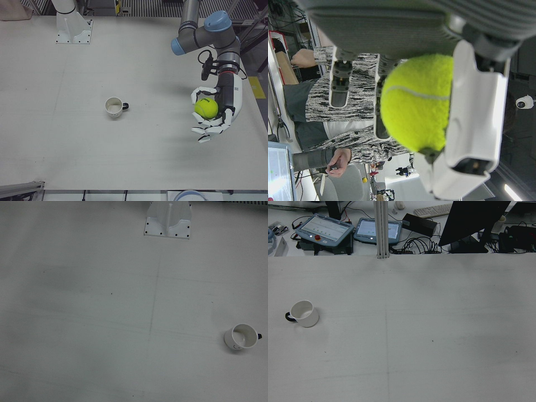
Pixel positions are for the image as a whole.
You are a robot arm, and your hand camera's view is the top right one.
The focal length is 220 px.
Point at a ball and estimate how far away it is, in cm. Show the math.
Pixel: (417, 101)
Opposite edges: (410, 150), (419, 56)
Span in pixels = √((419 − 410)² + (150 − 56)²) = 94 px
True span ≈ 4.4 cm
Depth = focal length × true span ÷ span in pixels = 220 × 4.4 ÷ 94 = 10.3 cm
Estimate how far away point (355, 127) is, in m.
1.180
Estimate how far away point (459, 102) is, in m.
0.072
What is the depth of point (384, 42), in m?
0.092
